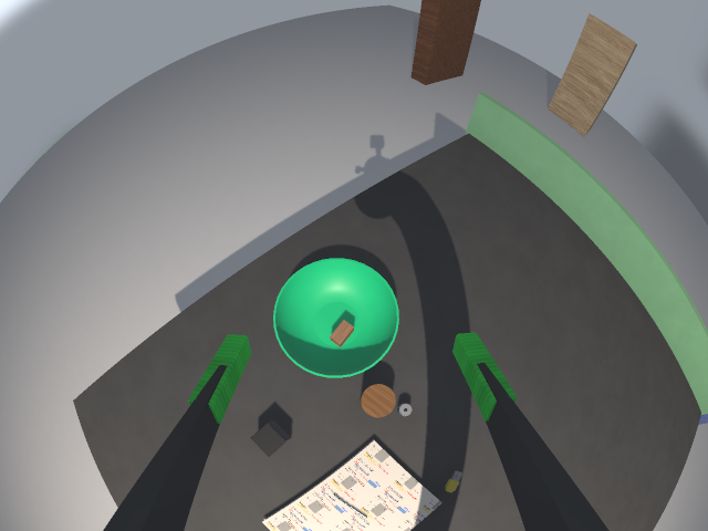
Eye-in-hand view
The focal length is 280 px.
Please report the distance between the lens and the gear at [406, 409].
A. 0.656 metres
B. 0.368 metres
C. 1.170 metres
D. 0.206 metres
B. 0.368 metres
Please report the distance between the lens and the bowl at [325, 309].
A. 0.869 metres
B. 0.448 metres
B. 0.448 metres
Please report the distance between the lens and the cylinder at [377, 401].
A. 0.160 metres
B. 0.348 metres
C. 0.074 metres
B. 0.348 metres
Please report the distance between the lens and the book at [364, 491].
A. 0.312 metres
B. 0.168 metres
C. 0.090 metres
A. 0.312 metres
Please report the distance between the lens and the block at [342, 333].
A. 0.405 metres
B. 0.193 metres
A. 0.405 metres
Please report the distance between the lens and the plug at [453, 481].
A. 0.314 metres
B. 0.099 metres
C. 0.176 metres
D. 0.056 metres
A. 0.314 metres
